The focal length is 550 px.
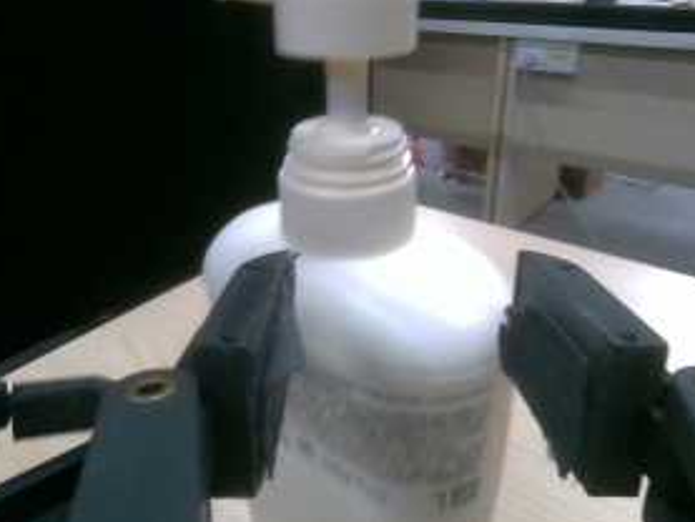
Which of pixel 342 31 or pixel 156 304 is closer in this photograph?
pixel 342 31

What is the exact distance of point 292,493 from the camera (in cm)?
17.1

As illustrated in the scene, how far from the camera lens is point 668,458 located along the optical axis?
6.7 cm

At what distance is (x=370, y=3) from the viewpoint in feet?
0.407

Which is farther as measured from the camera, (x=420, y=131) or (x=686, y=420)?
(x=420, y=131)

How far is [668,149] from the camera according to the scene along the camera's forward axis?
4.716ft

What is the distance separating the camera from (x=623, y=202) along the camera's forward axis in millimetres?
2187

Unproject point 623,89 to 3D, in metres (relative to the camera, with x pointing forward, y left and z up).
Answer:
(1.446, -0.743, 0.463)

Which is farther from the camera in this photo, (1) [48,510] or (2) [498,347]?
(2) [498,347]

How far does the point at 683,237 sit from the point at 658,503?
7.128 feet

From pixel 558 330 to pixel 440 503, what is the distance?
0.276 feet

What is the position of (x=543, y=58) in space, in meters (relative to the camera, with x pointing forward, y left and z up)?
(1.529, -0.556, 0.573)

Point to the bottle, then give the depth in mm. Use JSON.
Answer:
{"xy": [377, 294], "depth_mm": 138}

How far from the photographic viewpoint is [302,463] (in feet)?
0.528

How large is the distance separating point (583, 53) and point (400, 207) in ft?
5.133

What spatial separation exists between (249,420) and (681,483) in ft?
0.178

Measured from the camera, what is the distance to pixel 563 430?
80 millimetres

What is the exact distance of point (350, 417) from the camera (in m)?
0.129
